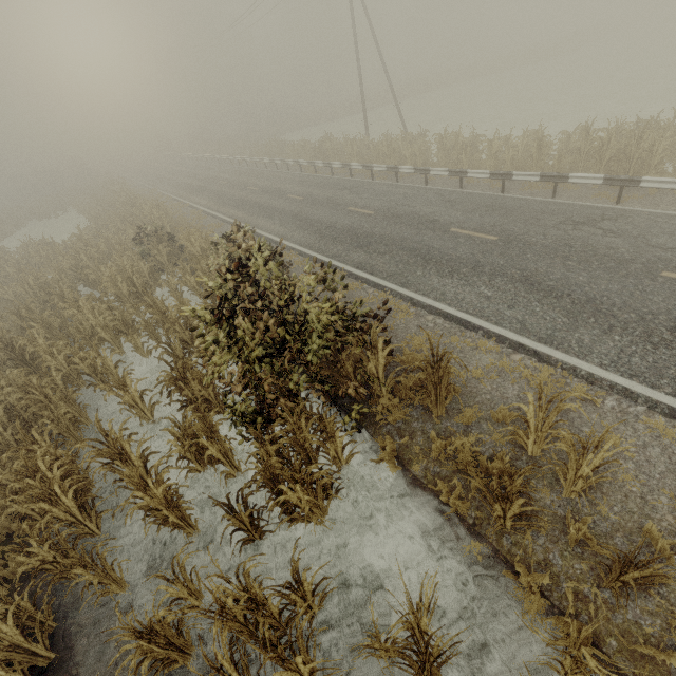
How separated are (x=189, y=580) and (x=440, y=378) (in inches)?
193

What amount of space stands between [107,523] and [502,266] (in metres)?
11.0

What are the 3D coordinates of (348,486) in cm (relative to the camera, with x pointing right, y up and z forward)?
(19, -275, 626)

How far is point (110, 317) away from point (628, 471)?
516 inches

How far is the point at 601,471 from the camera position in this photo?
511 cm

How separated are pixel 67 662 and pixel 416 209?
15.3 meters

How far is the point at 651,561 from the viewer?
3256mm

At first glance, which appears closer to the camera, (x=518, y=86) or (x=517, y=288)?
(x=517, y=288)

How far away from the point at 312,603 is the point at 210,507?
287cm

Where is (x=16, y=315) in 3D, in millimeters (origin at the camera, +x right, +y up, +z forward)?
(-11538, 815, 12125)

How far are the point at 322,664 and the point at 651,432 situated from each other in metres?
5.95

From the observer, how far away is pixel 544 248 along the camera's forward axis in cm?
959

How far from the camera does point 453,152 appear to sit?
17.2 m

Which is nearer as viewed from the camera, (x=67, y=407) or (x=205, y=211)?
(x=67, y=407)

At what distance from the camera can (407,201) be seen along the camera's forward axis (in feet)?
49.2

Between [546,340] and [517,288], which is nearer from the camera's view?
[546,340]

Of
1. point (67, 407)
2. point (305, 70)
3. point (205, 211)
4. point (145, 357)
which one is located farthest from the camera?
point (305, 70)

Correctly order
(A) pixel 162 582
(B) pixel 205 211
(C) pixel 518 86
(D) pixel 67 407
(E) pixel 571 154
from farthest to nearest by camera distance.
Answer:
(C) pixel 518 86 → (B) pixel 205 211 → (E) pixel 571 154 → (D) pixel 67 407 → (A) pixel 162 582

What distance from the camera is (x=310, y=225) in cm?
1540

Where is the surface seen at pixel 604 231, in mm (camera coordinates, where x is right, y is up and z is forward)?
(7601, 3025, 9633)

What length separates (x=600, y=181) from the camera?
11.0 m
